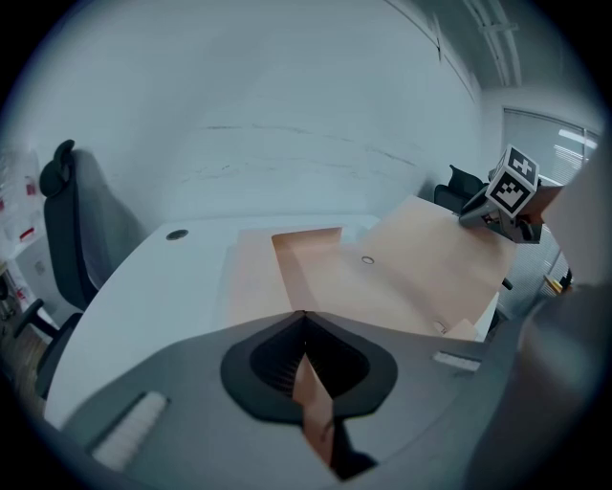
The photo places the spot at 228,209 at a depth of 46.6 cm.
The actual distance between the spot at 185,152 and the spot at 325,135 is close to 47.9 cm.
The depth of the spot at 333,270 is 27.0 cm.
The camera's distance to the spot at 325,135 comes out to 45.6 cm.
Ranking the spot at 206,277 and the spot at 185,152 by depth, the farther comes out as the spot at 185,152.
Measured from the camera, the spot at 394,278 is 26.5 cm away.
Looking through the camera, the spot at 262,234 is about 25.4 cm away.
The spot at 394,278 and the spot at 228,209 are 53.0 cm apart.
